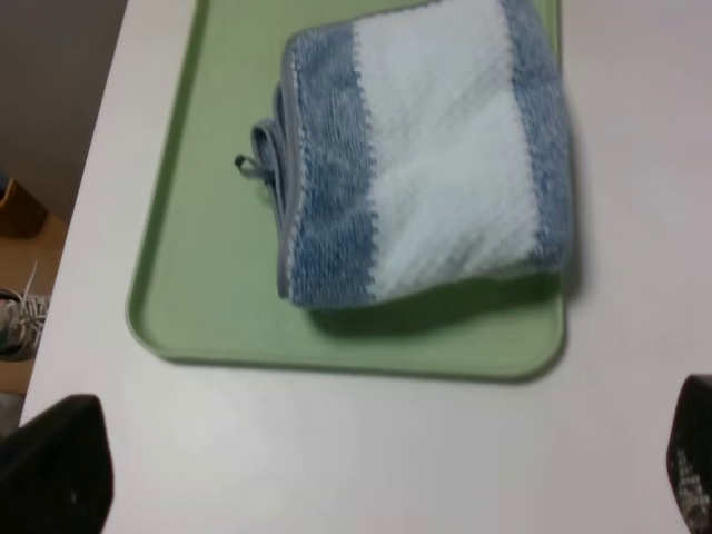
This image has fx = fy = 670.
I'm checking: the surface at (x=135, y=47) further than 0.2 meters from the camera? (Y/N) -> Y
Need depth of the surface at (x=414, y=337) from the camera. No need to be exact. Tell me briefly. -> Close to 0.42 meters.
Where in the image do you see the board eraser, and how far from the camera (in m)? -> I'd need a view that shows the board eraser, and this one doesn't.
